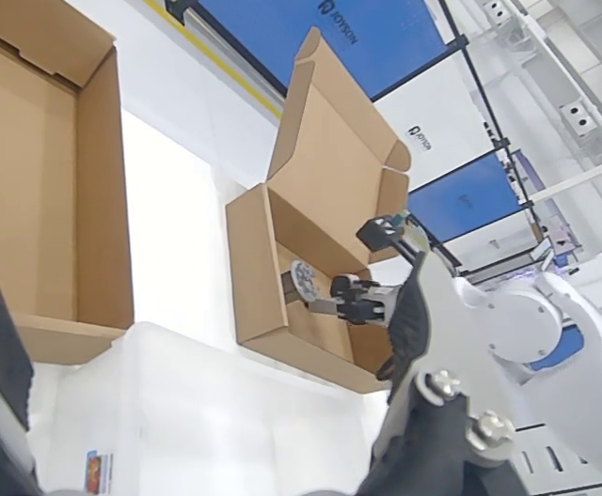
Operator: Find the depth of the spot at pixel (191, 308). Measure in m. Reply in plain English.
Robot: Close to 0.48 meters.
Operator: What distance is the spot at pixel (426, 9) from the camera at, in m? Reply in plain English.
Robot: Depth: 2.60 meters.
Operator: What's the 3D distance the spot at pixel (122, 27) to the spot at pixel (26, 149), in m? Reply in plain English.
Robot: Best guess: 1.74 meters.
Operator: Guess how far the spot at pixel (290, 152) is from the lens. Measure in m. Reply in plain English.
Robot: Roughly 0.62 meters from the viewpoint.
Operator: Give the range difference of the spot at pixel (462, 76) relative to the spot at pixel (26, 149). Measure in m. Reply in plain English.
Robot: 2.77 meters more distance.
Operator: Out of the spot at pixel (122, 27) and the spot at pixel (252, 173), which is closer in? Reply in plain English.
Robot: The spot at pixel (122, 27) is nearer the lens.
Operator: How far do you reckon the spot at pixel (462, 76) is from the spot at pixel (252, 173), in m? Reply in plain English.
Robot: Best guess: 1.66 meters.
